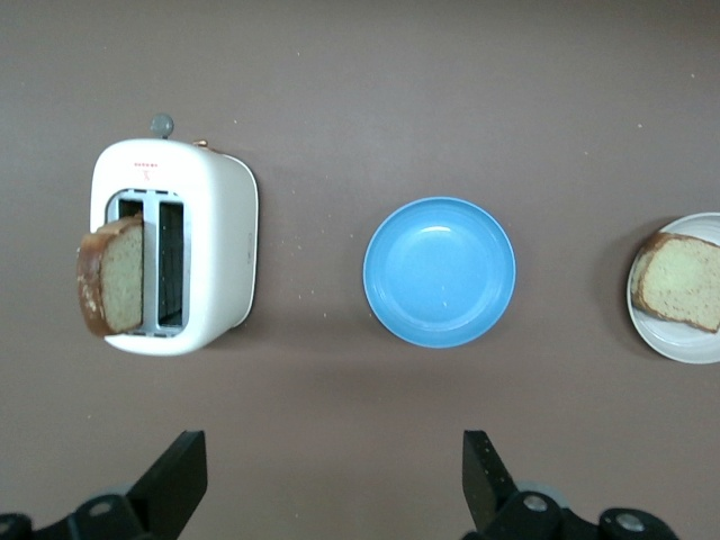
In the wrist view, how should the gripper be shifted to sit in line with the toaster @ (215, 249), in meters? -> left 0.142 meters, then up 0.063 meters
What is the remaining forward travel for the fingers to reach the toaster @ (215, 249), in meters? -> 0.289 meters
